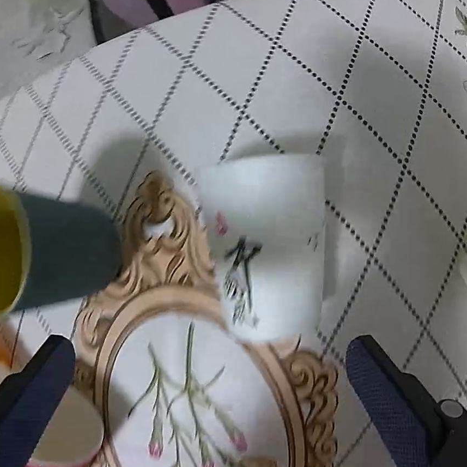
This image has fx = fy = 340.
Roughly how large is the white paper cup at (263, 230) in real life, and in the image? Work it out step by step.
Actual size ~ 9.3 cm
Endpoints: (259, 156), (270, 340)
Size in pixels = sqrt((270 - 259)**2 + (340 - 156)**2) = 184 px
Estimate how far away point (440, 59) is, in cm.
18.6
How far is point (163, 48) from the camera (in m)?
0.240
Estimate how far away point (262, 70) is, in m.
0.221
